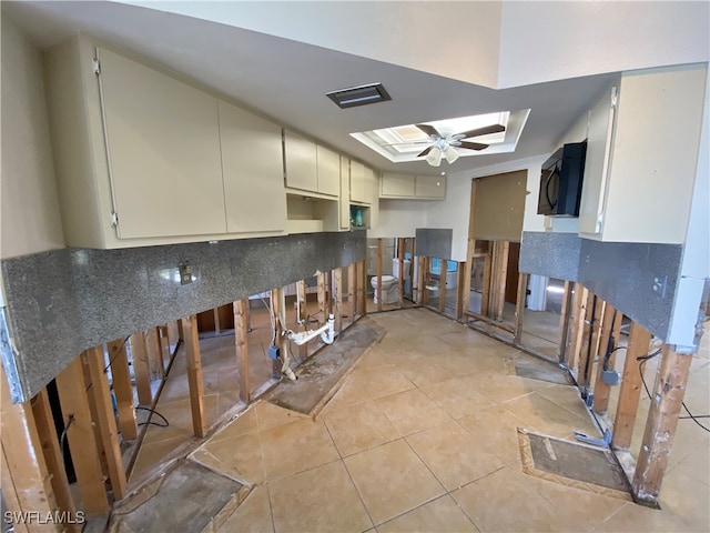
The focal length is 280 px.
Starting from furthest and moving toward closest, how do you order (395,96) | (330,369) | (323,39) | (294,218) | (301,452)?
(330,369) → (294,218) → (301,452) → (395,96) → (323,39)

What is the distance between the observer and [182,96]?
137 cm

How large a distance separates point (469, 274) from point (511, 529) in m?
3.81

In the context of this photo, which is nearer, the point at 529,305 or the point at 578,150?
the point at 578,150

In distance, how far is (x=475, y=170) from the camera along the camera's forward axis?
452 centimetres

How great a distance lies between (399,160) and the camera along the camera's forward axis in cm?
370

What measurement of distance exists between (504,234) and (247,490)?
14.2ft

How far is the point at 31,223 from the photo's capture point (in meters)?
1.07

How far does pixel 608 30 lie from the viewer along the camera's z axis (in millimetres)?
1264

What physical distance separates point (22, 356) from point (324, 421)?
2.19 m

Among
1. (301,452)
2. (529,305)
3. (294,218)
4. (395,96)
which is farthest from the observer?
(529,305)

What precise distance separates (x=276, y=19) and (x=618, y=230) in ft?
6.01

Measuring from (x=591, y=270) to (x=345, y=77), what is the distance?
276 centimetres

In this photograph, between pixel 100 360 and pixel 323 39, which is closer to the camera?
pixel 323 39

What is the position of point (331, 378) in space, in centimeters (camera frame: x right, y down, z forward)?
(-29, 137, 340)

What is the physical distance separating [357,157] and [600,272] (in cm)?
272

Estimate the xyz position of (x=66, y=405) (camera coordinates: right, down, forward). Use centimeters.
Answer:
(-162, 78, 155)

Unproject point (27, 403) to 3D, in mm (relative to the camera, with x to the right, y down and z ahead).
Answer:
(-1308, 547, 1105)

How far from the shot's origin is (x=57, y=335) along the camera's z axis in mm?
1230

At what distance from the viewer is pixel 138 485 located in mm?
1979

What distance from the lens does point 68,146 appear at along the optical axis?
1141 millimetres

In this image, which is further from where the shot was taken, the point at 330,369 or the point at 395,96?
the point at 330,369

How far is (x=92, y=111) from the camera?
108 cm
